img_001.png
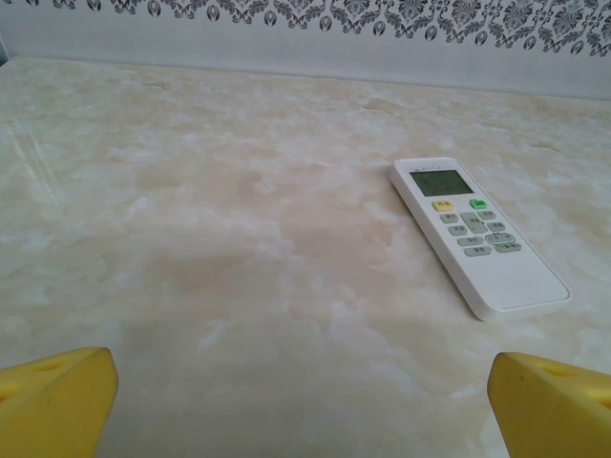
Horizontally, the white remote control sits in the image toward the right.
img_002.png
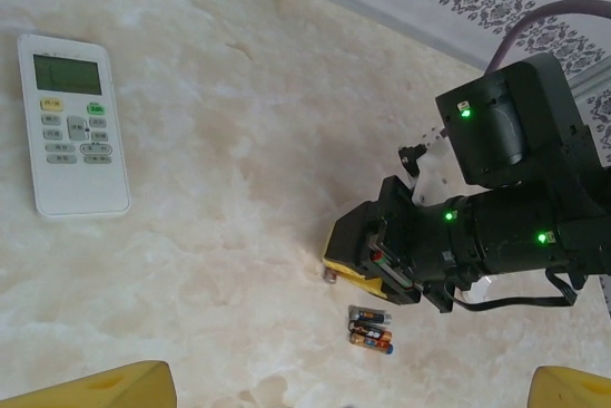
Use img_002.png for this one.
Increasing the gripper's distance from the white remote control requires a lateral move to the right.
